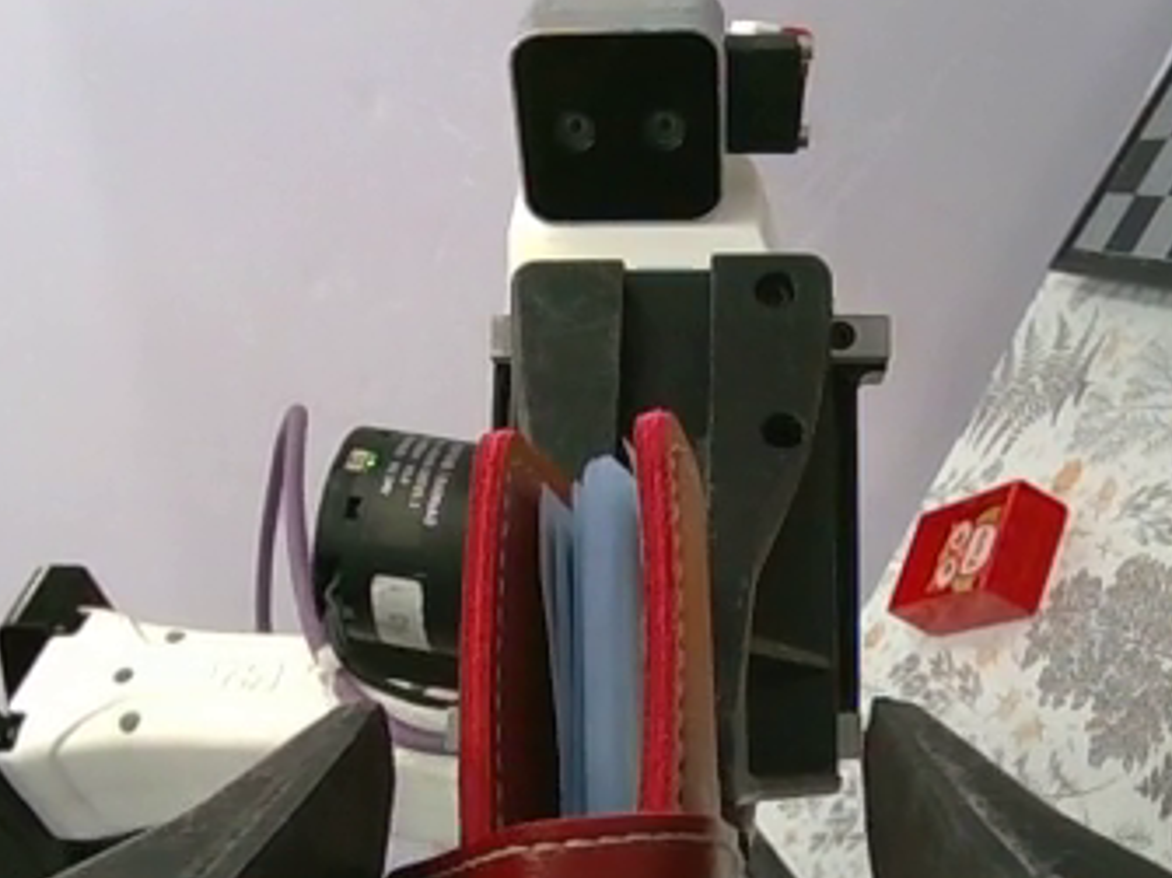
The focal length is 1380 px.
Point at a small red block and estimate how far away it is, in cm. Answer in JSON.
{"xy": [981, 554], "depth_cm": 72.7}
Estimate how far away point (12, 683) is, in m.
0.478
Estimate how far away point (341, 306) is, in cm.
83.0
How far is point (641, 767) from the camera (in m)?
0.132
